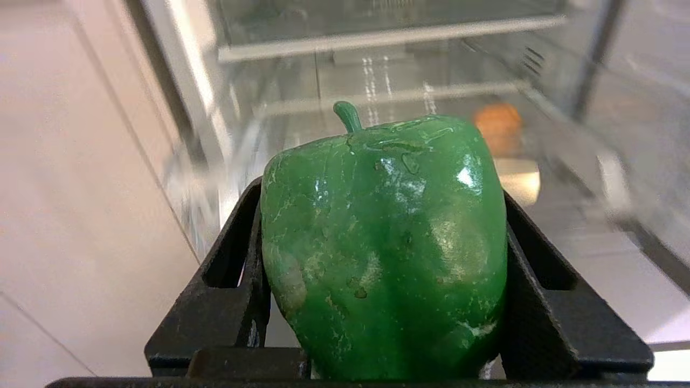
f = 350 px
Prompt: Point 217,85 is how far from the camera, in cm? Digits only.
Response: 51.0

Prompt: If you measured straight from point 217,85 to point 280,116 with a ruler, what would you get, in cm? Digits only.
Response: 12.3

Prompt: What's the depth of point 217,49 in this frame, in cm? Digits only.
Response: 49.8

Prompt: In this picture, how far from the camera is point 280,116, in cm? Digits only.
Response: 60.6

Prompt: point 248,99 vs point 219,54, which is further away
Response: point 248,99

